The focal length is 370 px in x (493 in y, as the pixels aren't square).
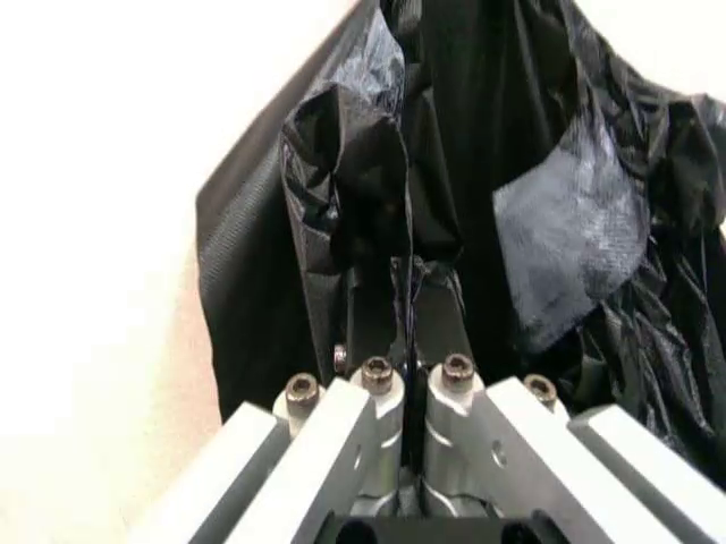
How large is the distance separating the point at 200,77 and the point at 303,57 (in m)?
0.048

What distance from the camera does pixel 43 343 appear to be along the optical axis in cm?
17.4

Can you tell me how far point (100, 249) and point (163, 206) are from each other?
0.106 ft

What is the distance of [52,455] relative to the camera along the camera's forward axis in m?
0.188

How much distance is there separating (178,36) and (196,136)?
0.032 meters

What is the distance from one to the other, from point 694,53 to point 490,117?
190mm

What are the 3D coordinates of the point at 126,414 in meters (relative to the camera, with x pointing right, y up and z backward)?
(-0.122, -0.055, -0.193)

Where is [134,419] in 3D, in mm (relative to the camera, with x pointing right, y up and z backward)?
(-119, -57, -195)

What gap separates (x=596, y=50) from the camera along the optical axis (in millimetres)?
161

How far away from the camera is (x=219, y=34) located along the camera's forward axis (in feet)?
0.537

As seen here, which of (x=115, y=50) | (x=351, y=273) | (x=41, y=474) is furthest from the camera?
(x=41, y=474)

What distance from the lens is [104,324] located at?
0.180 meters

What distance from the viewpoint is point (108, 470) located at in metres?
0.198

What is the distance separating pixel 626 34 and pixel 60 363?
0.357m

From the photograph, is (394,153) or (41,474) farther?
(41,474)

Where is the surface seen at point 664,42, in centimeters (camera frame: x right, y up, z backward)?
(20.6, 11.8, -24.5)

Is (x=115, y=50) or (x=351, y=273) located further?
(x=115, y=50)

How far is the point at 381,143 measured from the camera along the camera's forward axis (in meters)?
0.116

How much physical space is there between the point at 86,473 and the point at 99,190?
0.114 m

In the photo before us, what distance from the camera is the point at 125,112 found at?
161 millimetres

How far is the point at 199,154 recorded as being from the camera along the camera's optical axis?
6.82 inches

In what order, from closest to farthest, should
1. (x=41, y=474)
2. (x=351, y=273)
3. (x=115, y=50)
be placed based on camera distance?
(x=351, y=273), (x=115, y=50), (x=41, y=474)

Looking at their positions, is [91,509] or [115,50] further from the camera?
[91,509]
